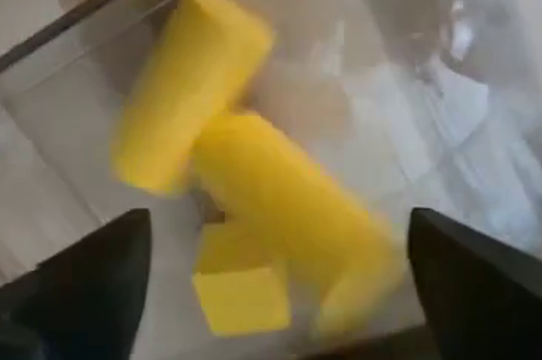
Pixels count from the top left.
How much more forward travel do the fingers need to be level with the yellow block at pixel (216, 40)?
~5.0 cm.
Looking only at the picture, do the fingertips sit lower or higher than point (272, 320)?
Higher.
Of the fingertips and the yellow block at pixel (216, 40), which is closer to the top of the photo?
The yellow block at pixel (216, 40).
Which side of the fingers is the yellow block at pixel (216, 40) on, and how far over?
1.5 cm left.
